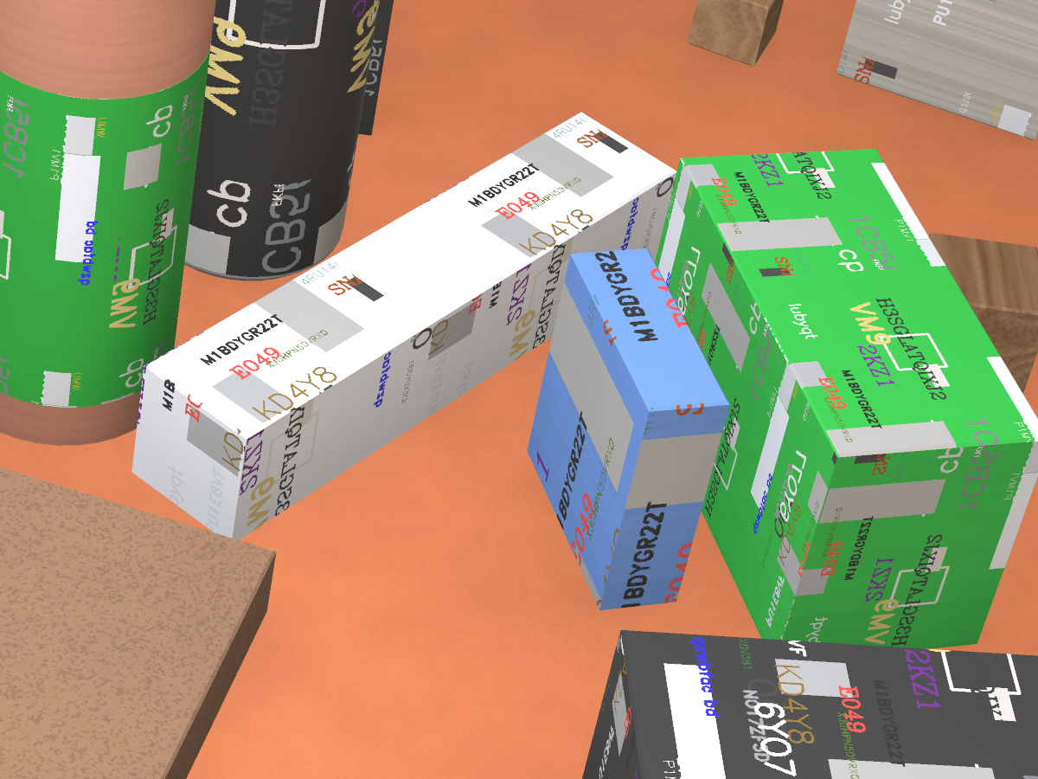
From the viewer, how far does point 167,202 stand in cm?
88.5

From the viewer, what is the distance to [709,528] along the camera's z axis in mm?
943

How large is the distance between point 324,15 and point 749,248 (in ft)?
0.468

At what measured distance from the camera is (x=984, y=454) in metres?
0.869

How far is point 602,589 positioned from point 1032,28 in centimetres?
31.0

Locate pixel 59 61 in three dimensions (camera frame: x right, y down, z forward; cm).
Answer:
(-12.1, -8.7, 83.9)

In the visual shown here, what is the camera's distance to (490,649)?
0.891m

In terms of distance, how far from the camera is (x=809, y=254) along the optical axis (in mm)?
919

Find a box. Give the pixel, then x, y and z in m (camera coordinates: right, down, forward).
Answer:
(388,328), at (-0.038, -0.018, 0.924)

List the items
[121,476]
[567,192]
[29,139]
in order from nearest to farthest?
1. [29,139]
2. [121,476]
3. [567,192]

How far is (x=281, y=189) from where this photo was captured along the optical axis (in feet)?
3.186

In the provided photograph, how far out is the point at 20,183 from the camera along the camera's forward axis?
867mm

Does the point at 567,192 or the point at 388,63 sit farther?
the point at 388,63

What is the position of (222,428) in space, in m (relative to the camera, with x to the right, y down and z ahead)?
(-0.082, 0.011, 0.884)

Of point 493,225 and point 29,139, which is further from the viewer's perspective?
point 493,225

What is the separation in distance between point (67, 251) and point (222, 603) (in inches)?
4.30

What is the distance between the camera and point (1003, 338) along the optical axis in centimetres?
99.9
